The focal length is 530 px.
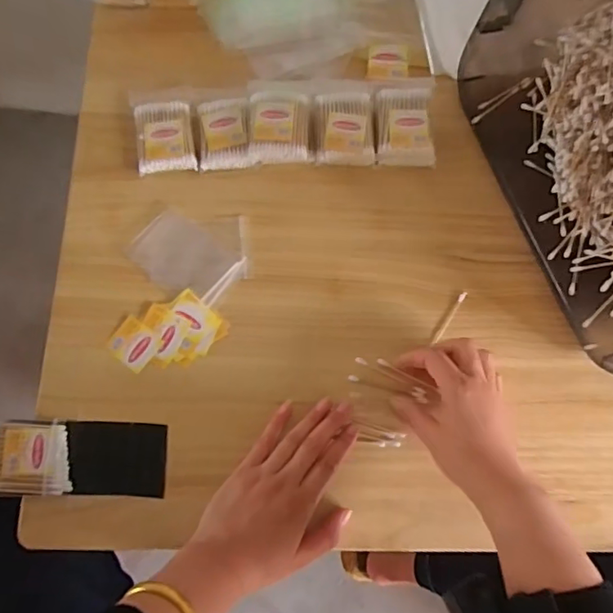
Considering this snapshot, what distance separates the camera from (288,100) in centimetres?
53.9

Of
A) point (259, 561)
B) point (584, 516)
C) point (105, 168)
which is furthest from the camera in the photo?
point (105, 168)

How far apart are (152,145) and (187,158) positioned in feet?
0.124

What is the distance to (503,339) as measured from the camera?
52.2 centimetres

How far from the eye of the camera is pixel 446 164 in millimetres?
554

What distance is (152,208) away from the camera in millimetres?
534

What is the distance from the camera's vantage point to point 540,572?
1.137ft

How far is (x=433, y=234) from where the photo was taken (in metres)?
0.549

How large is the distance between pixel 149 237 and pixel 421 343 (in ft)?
0.940

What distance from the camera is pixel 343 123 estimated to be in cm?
53.6

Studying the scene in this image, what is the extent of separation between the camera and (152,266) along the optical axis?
20.50 inches

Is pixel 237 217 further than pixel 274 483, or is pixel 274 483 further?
pixel 237 217

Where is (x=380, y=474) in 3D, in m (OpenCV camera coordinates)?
(0.067, 0.151, 0.478)

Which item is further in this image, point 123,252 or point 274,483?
point 123,252

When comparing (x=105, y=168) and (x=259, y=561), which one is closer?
(x=259, y=561)

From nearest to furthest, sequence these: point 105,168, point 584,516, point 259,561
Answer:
point 259,561 → point 584,516 → point 105,168

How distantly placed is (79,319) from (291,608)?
0.636 m

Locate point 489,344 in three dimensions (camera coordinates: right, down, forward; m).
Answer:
(0.180, 0.037, 0.521)

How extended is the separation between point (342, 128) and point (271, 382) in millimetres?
263

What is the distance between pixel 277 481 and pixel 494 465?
0.174 meters

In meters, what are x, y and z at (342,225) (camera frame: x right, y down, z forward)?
(0.038, -0.084, 0.550)

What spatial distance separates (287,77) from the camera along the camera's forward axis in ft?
1.830
